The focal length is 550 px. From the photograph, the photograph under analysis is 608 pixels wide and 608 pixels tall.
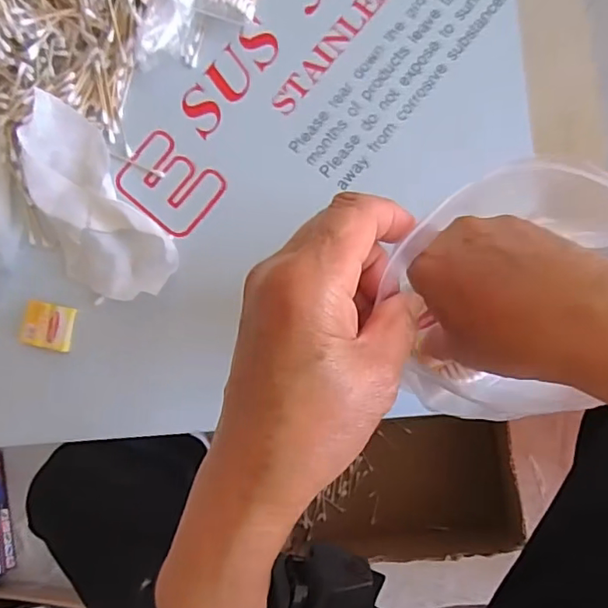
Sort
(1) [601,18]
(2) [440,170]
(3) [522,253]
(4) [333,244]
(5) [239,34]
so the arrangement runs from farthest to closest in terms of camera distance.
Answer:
1. (1) [601,18]
2. (5) [239,34]
3. (2) [440,170]
4. (3) [522,253]
5. (4) [333,244]

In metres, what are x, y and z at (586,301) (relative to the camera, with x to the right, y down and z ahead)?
(0.105, -0.001, 0.199)

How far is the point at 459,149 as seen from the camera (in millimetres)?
486

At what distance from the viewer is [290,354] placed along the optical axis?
0.190 m

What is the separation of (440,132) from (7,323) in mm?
425

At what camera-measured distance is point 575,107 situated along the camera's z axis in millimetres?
470

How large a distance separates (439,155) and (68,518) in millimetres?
459

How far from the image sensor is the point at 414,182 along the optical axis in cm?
49.1

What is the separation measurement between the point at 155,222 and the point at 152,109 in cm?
11.2

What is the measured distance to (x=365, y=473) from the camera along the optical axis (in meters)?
0.864

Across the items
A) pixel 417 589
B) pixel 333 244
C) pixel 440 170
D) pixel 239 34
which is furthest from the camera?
pixel 417 589

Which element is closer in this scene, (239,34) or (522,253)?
(522,253)

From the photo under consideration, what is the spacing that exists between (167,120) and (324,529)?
24.95 inches

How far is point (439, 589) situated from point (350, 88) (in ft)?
2.325

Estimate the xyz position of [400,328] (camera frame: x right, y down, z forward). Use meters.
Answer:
(0.039, 0.010, 0.220)

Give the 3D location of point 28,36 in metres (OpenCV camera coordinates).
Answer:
(-0.242, -0.234, 0.531)

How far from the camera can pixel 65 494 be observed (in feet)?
1.616

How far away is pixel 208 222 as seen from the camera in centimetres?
51.1

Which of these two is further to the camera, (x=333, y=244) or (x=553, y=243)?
(x=553, y=243)

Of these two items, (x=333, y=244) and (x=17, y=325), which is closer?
(x=333, y=244)

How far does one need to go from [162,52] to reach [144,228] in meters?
0.158

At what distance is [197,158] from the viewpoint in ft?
1.721

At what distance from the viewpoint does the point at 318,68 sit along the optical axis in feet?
1.697
